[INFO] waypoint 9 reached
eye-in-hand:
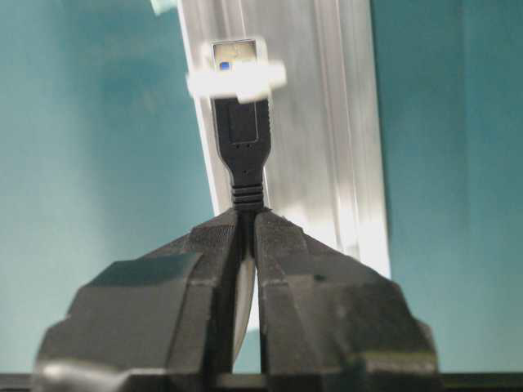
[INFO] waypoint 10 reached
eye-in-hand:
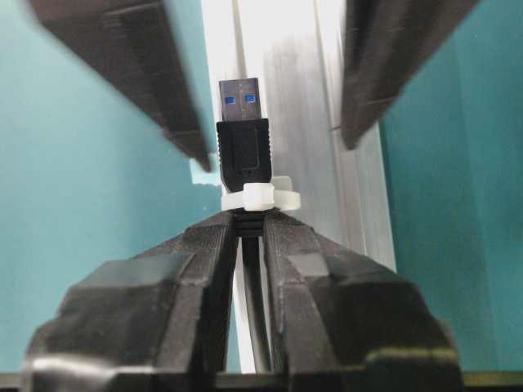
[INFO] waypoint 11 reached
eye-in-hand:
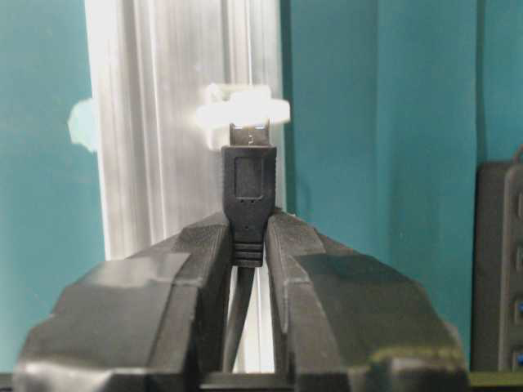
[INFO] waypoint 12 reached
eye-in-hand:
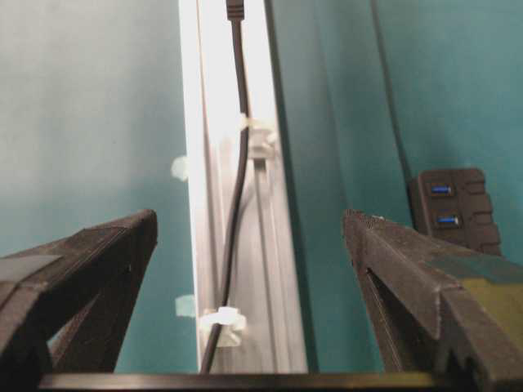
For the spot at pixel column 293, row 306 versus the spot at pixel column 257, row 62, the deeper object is the spot at pixel column 257, row 62.
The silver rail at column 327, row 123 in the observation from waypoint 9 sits 190 mm from the camera.
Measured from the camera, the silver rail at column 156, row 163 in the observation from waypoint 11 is 185 mm away.
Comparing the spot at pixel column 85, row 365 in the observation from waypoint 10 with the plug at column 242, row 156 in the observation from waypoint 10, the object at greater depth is the plug at column 242, row 156 in the observation from waypoint 10.
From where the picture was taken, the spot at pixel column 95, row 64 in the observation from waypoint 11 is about 182 mm away.
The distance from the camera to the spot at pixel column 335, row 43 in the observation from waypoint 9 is 183 mm.
